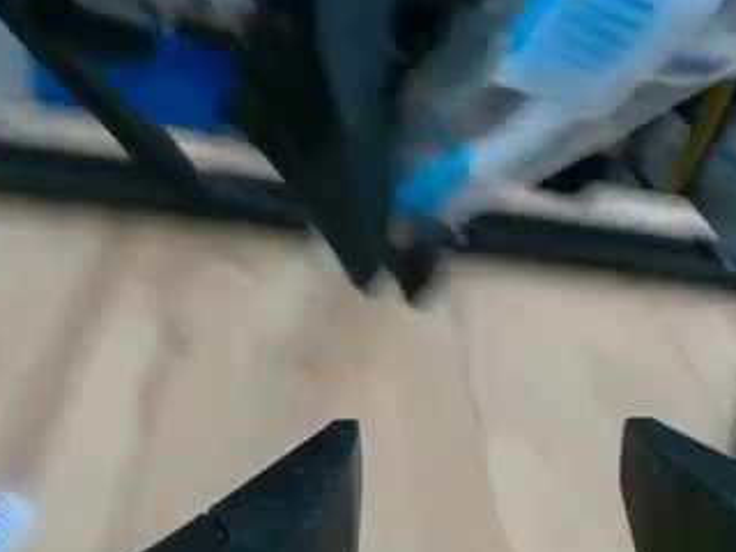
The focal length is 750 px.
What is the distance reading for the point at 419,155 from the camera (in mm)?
175

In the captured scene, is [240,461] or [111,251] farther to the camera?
[111,251]

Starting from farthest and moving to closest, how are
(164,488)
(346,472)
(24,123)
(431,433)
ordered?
(24,123) > (431,433) > (164,488) > (346,472)

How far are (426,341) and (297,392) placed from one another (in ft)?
0.360

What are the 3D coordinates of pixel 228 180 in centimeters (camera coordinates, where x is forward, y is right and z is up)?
(61.5, -11.1, 7.6)

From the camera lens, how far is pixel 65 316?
0.476 metres

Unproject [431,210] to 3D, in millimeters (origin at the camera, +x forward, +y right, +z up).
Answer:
(166, 14, 14)

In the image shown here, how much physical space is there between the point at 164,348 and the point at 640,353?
13.59 inches

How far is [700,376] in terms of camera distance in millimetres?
539

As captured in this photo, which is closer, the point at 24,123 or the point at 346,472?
the point at 346,472

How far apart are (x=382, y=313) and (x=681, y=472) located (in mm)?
458

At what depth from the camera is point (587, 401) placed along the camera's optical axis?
49.2 centimetres

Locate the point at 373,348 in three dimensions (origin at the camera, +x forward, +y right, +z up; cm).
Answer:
(50.2, 0.5, -4.9)

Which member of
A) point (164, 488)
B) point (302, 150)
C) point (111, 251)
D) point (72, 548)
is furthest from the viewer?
point (111, 251)

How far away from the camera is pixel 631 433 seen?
0.326 ft

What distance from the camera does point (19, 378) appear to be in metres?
0.422

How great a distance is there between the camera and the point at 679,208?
791mm

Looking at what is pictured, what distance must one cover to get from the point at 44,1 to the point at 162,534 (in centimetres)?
24.6

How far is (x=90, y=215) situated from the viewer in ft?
1.915

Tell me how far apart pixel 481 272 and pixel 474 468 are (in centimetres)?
22.7

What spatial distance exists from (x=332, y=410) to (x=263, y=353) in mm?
66

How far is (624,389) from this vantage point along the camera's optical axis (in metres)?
0.509

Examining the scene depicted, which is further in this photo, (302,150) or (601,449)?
(601,449)
